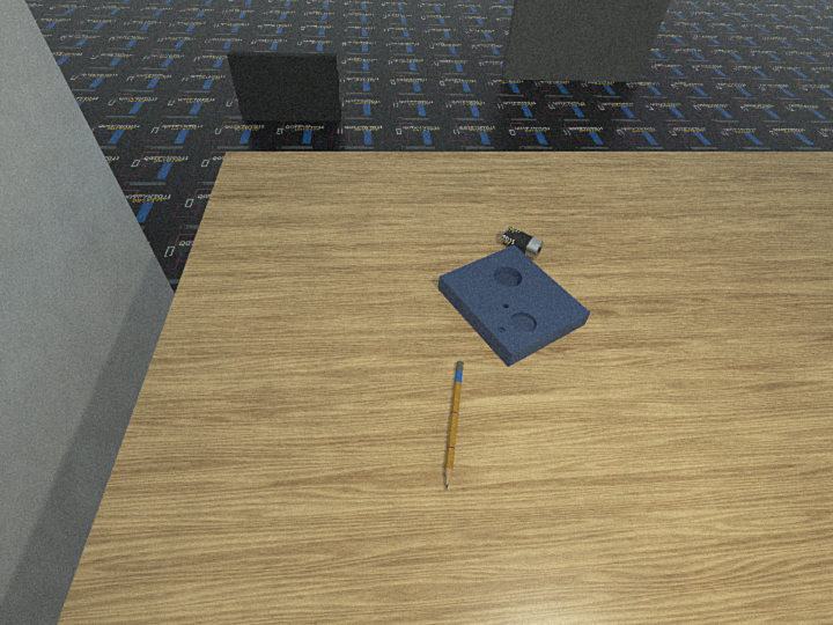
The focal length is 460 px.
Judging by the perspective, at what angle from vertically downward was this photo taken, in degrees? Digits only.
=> 41
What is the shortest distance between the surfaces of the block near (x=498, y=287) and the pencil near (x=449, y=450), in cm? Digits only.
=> 4
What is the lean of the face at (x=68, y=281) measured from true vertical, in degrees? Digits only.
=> 0
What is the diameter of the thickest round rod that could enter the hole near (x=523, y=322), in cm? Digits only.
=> 3
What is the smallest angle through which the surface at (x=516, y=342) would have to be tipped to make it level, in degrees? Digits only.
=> 0
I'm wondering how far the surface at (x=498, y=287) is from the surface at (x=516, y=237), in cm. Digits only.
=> 10
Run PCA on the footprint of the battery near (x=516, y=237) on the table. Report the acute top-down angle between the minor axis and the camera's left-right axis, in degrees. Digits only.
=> 58
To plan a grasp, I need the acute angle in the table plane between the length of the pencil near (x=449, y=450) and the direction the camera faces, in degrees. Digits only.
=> 5
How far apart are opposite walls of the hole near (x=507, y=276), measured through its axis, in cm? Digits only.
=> 4
